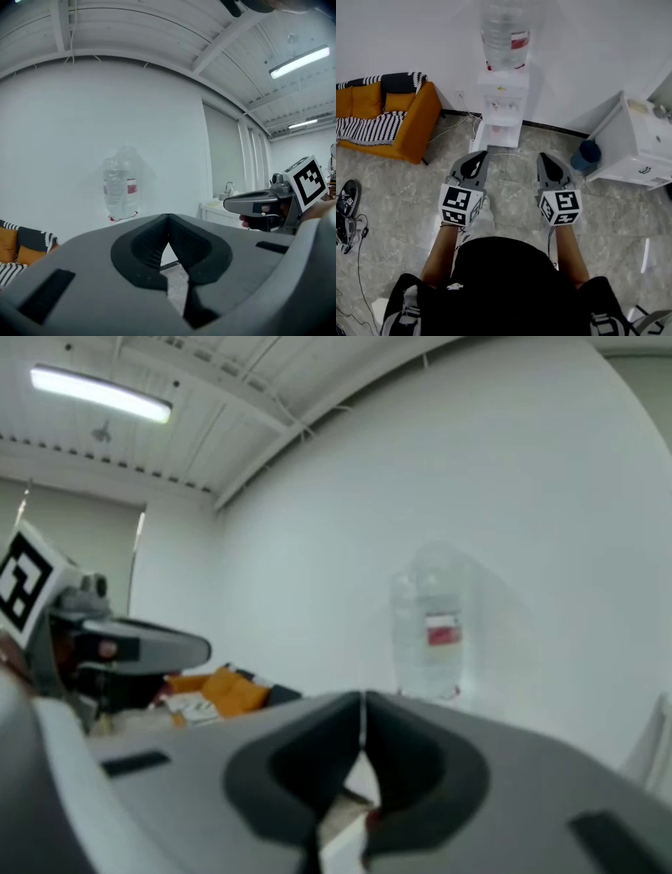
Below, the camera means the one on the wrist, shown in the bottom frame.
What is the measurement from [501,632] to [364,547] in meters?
0.786

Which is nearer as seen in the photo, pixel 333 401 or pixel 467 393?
pixel 467 393

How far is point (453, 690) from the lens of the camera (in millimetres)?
648

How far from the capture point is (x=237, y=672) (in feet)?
6.854

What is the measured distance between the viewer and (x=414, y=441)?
95.0cm

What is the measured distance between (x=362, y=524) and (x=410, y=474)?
0.387 m

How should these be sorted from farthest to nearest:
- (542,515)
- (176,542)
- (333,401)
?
(176,542) > (333,401) > (542,515)

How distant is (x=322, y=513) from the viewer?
1432mm

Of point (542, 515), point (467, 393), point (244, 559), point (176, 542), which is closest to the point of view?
point (542, 515)

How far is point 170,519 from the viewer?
254.5cm

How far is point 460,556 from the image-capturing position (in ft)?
2.596

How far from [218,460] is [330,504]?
2.032m

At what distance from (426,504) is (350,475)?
0.621m

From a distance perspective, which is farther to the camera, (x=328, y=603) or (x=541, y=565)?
(x=328, y=603)

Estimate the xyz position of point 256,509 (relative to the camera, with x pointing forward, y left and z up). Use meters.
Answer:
(2.262, 0.910, 1.041)

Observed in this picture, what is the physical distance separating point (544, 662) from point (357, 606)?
0.882 meters

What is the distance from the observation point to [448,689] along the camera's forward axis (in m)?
0.637

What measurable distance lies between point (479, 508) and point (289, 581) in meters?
1.330

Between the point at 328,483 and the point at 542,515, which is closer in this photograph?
the point at 542,515

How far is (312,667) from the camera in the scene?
4.569 ft

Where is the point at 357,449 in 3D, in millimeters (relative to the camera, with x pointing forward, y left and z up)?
(1243, -124, 1039)

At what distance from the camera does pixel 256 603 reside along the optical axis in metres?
2.013

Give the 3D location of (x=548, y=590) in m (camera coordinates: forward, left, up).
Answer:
(0.554, -0.738, 0.033)
